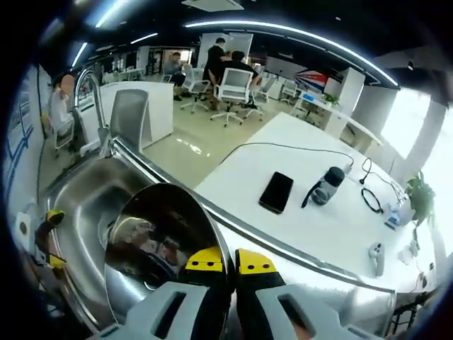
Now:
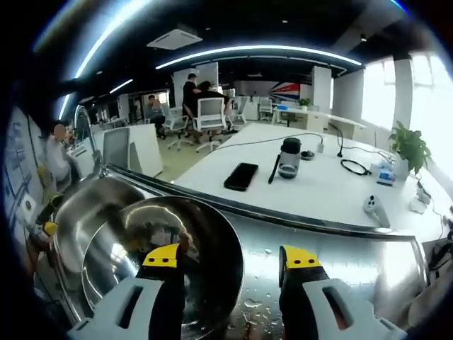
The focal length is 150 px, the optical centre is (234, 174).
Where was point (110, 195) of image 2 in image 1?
[117, 178]
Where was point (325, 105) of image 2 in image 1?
[349, 107]
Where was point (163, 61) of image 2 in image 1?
[195, 20]
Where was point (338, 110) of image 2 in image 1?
[359, 116]
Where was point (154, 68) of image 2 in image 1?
[184, 26]
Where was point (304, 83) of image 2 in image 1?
[332, 77]
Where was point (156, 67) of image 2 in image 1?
[186, 25]
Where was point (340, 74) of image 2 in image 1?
[372, 84]
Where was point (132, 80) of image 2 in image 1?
[156, 33]
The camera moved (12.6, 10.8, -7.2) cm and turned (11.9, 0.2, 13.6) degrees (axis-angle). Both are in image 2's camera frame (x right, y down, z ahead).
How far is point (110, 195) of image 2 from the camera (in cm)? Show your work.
Match in image 1: (117, 178)
Lens distortion: too large to triangulate
Depth by eye ≈ 47.2 cm
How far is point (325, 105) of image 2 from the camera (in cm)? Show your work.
Match in image 1: (349, 107)
Lens distortion: too large to triangulate
Depth by eye ≈ 397.3 cm
